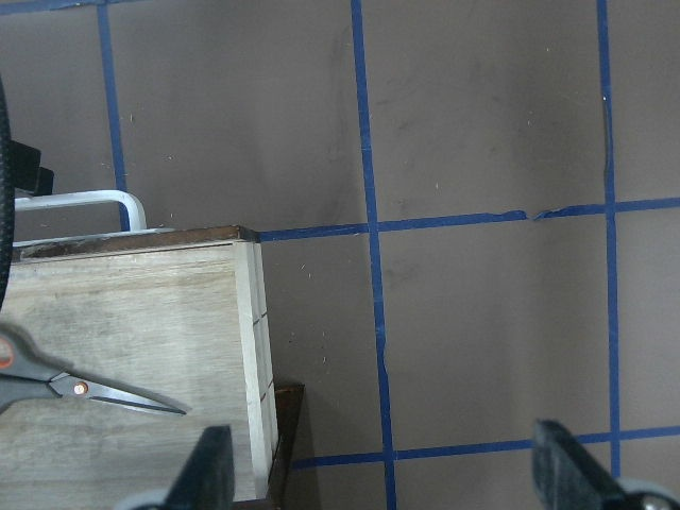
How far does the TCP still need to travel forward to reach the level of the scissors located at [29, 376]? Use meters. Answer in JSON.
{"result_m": 0.200}
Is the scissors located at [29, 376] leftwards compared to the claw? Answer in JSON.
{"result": true}
